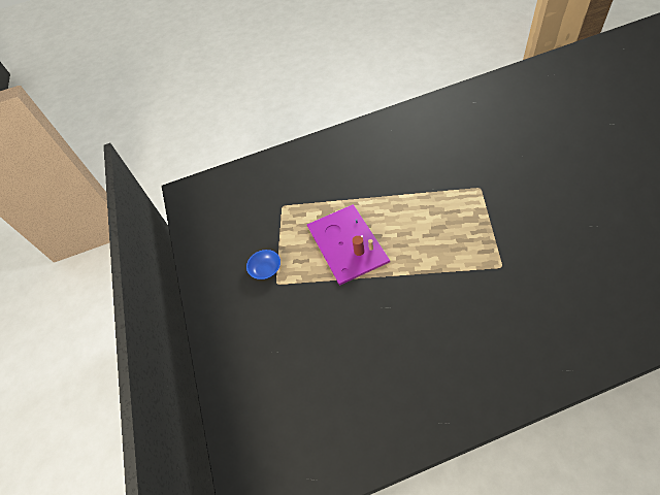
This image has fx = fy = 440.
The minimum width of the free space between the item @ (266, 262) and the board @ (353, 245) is 106 millimetres.
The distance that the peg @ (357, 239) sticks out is 50 millimetres.
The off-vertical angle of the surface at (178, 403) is 0°.
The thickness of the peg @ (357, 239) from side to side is 27 millimetres.
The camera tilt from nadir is 36°.
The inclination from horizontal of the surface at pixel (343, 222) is 2°.
